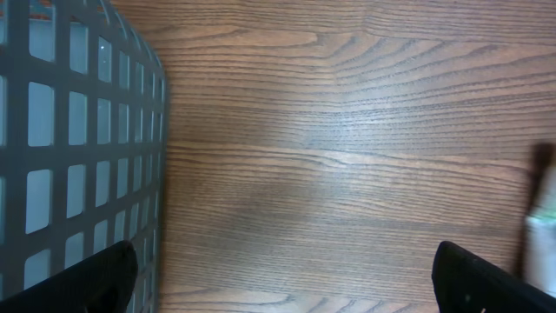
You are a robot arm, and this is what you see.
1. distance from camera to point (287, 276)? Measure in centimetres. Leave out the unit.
32
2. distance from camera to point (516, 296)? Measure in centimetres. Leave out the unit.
6
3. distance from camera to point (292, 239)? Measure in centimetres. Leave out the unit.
31
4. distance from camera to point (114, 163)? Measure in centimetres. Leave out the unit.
18
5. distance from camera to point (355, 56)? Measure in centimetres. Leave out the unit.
30
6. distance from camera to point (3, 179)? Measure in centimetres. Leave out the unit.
10
